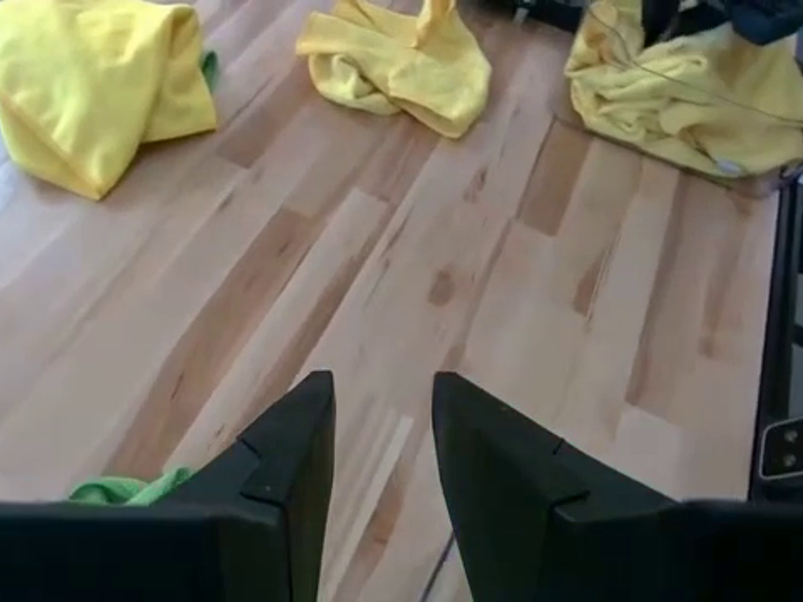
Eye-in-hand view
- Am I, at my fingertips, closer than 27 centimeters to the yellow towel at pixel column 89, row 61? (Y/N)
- N
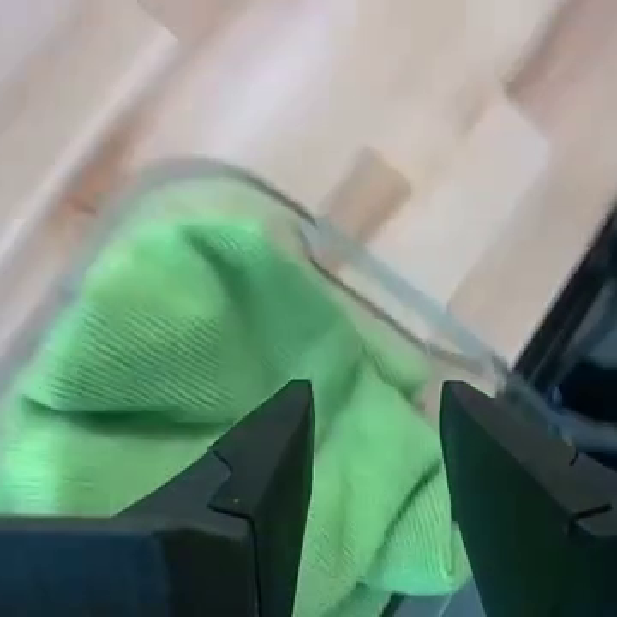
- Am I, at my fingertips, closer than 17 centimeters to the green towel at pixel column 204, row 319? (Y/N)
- Y
